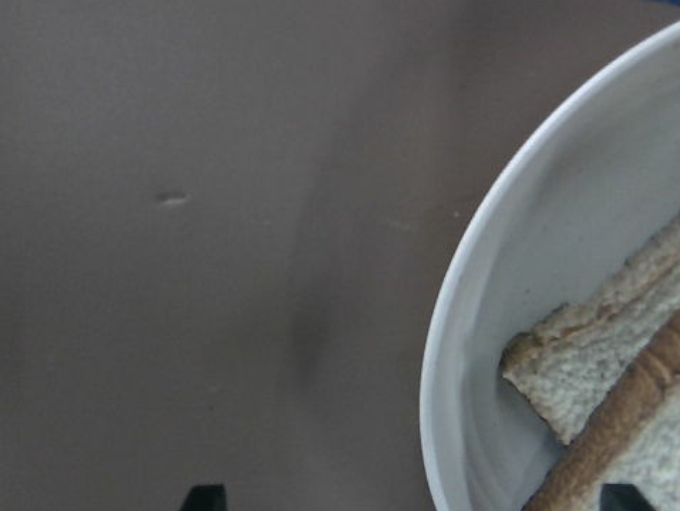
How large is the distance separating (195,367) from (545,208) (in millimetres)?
105

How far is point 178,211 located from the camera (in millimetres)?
172

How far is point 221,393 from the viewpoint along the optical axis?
0.186m

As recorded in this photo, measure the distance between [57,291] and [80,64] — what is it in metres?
0.058

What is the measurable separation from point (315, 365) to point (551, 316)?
68mm

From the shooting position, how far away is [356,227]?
17.8cm

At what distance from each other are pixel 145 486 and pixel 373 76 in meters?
0.132

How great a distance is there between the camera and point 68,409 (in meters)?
0.183

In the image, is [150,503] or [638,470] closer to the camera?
[638,470]

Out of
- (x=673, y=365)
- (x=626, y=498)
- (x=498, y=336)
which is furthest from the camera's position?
(x=498, y=336)

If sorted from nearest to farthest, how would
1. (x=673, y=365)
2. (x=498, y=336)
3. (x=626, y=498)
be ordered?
1. (x=626, y=498)
2. (x=673, y=365)
3. (x=498, y=336)

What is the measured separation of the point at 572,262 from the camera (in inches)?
7.16

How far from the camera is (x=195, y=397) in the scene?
18.6 cm

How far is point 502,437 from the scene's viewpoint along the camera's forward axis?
0.193m

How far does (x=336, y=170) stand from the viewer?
0.173 metres

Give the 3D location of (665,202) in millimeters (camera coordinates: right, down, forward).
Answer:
(90, -15, 181)

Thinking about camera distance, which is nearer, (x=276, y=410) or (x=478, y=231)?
(x=478, y=231)

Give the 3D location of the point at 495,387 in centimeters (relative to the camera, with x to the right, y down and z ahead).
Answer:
(4.4, 3.8, 18.6)

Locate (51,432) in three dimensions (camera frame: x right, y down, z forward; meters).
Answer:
(-0.080, 0.049, 0.184)

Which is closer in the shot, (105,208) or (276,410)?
(105,208)

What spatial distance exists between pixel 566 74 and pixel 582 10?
16 millimetres

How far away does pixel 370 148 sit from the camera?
173 mm
